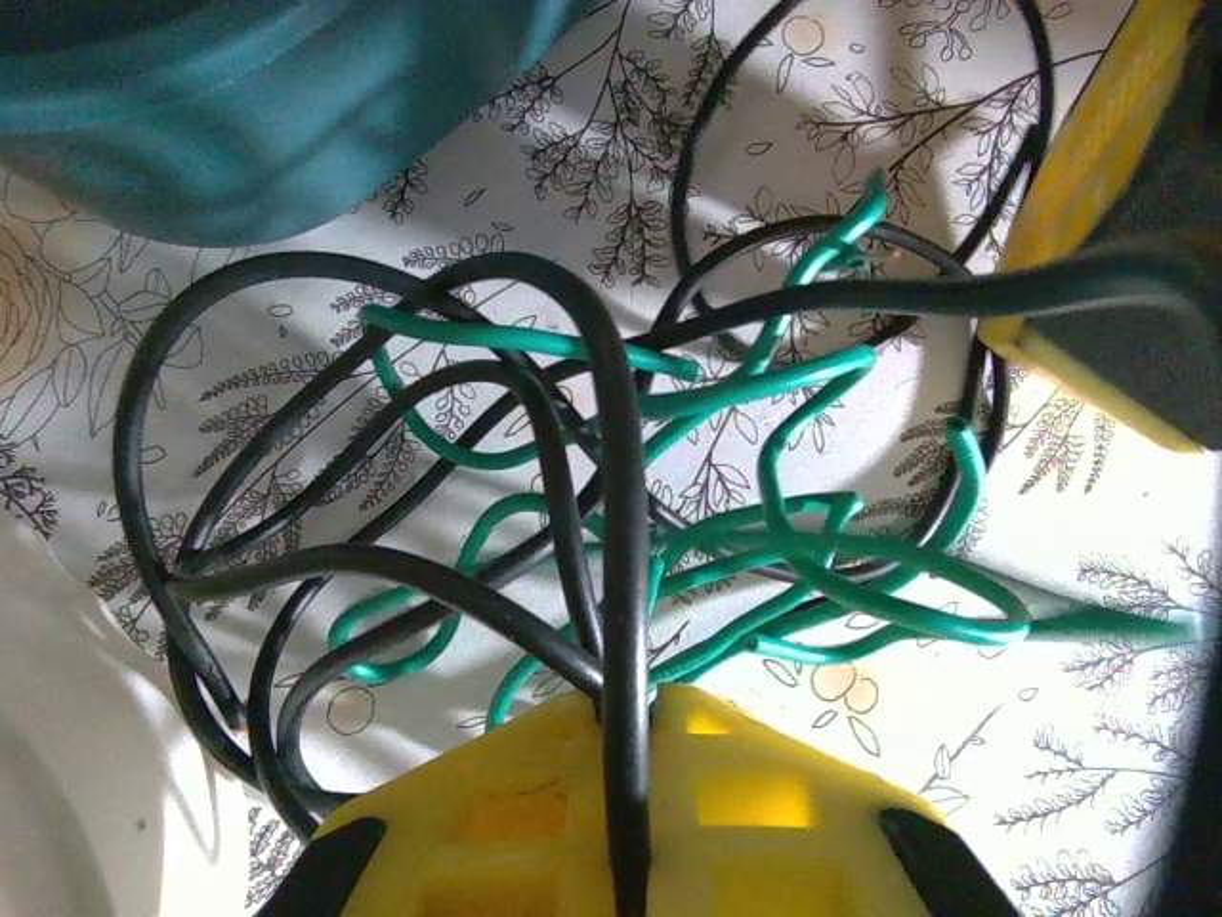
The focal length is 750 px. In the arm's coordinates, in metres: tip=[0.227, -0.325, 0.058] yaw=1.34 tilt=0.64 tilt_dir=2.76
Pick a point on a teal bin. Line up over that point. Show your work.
Teal bin: at (201, 123)
Where the gripper would land: (606, 690)
Gap right in the image ~ -0.055 m
Gap up in the image ~ 0.075 m
Image right, in the arm's axes = (cos(yaw), sin(yaw)) = (cos(1.34), sin(1.34)) = (0.229, 0.973)
Image up, in the arm's axes = (-sin(yaw), cos(yaw)) = (-0.973, 0.229)
Move = gap right * image right + gap up * image up = -0.055 * (0.229, 0.973) + 0.075 * (-0.973, 0.229) = (-0.086, -0.036) m
Target = tip + move = (0.227, -0.325) + (-0.086, -0.036) = (0.141, -0.361) m
Length of the move = sqrt((-0.086)**2 + (-0.036)**2) = 0.093 m
Lined up already (within 0.02 m)? 0.093 >= 0.02, so no
